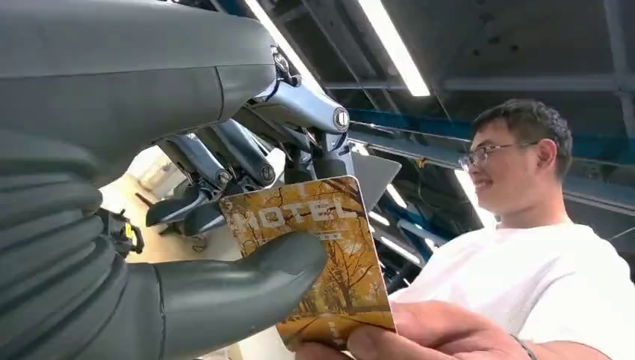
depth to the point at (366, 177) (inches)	21.5
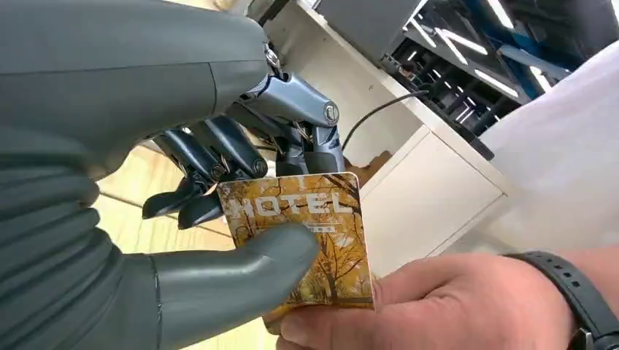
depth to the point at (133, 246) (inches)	11.1
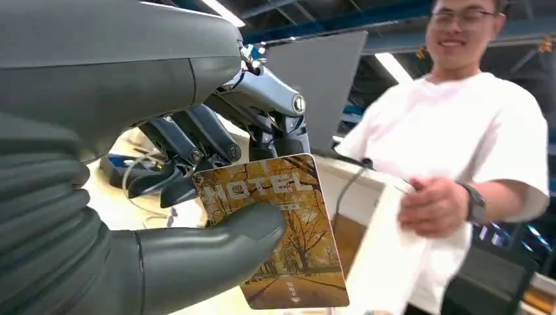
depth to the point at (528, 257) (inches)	49.4
